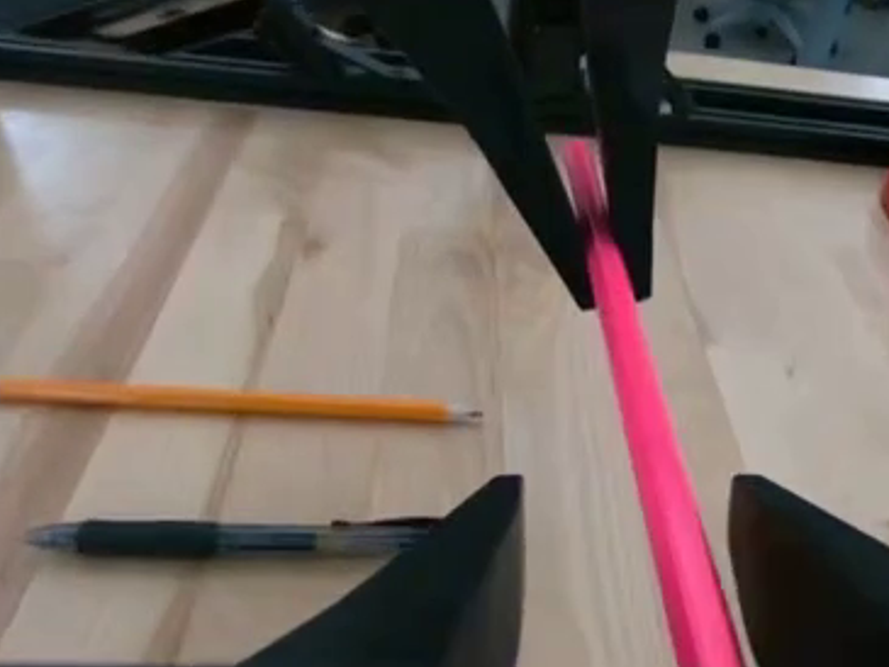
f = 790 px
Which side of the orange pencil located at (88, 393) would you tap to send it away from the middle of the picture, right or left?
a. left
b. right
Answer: b
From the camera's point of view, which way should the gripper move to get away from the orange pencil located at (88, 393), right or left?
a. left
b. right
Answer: b
